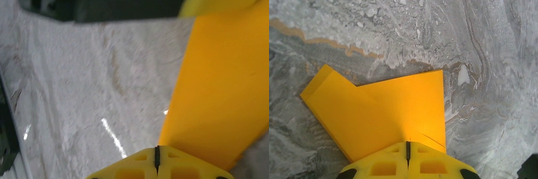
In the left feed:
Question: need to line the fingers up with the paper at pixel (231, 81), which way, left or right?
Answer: Hmm, right.

